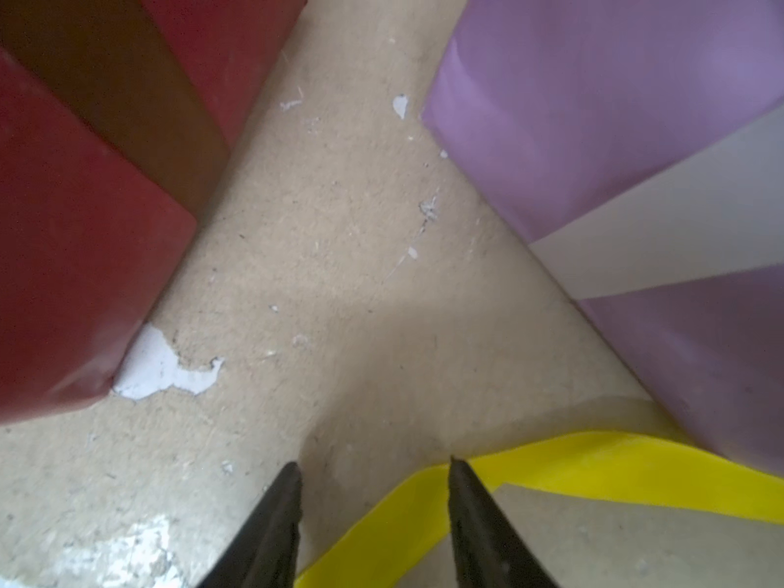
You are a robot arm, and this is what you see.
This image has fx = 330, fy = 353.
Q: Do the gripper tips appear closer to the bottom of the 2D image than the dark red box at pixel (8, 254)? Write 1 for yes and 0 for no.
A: 1
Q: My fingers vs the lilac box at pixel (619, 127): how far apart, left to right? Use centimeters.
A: right 4.5
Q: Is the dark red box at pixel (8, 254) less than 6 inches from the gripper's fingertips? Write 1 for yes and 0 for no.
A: 1
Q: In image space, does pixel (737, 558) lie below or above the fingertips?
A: below
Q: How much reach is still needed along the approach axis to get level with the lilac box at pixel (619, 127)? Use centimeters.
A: 0.6
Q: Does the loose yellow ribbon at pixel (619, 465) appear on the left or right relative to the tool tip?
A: right
